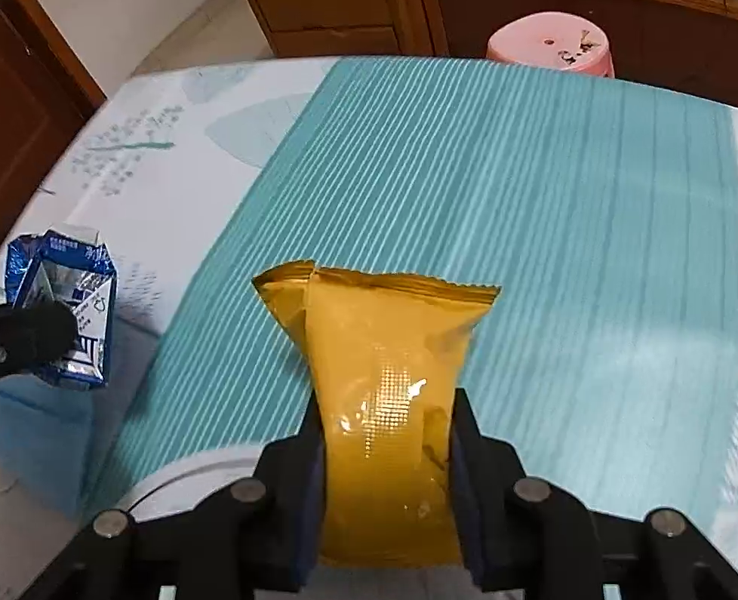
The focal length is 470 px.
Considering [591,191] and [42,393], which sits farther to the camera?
[42,393]

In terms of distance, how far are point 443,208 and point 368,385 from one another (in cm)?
10.6

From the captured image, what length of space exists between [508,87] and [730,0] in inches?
40.54

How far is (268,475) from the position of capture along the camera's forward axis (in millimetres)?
87

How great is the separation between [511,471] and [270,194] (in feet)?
0.58

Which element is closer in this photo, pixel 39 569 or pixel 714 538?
pixel 714 538

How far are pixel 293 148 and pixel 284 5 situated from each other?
1108 millimetres

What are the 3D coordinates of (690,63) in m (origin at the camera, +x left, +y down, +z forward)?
(-0.778, -0.569, 0.809)

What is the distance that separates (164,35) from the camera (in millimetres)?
1893

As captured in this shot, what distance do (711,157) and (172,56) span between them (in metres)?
2.37

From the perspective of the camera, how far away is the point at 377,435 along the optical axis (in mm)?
100

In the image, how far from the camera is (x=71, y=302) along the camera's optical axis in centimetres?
14.6

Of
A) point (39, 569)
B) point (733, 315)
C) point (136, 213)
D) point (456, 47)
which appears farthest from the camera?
point (456, 47)

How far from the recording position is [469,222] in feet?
0.60

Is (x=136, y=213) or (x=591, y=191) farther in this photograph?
(x=136, y=213)

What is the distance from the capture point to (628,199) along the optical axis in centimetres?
16.6

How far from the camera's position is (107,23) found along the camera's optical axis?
1.58 metres

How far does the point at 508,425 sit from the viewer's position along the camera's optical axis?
142mm

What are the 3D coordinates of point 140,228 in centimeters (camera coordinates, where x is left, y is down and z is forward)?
(13.1, -4.0, 24.0)

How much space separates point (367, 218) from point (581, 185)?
0.306 ft

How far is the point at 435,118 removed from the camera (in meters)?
0.22

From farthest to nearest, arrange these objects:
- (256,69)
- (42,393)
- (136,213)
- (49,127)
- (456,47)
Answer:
1. (49,127)
2. (456,47)
3. (256,69)
4. (136,213)
5. (42,393)

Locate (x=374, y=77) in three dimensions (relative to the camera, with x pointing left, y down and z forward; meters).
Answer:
(-0.002, -0.128, 0.245)
